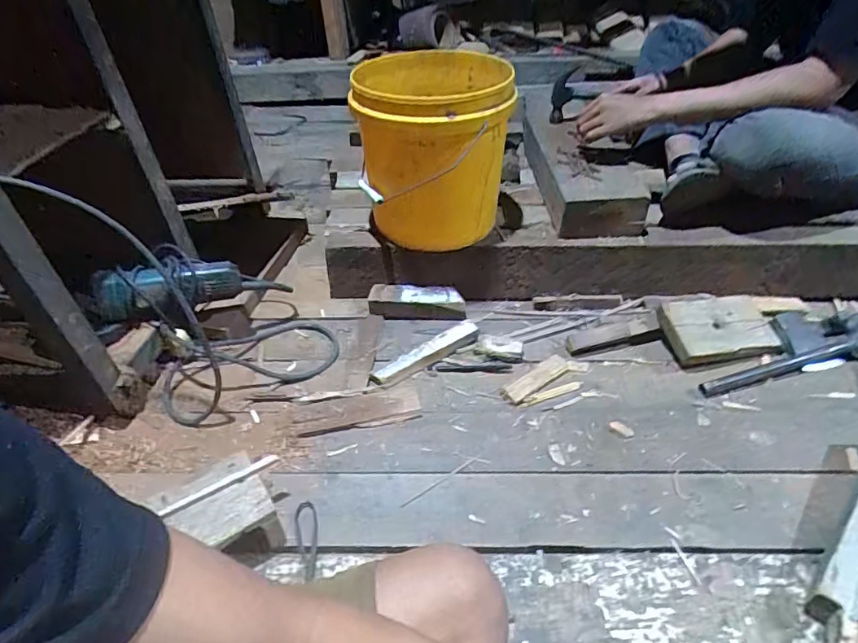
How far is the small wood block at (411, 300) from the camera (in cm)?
94.8
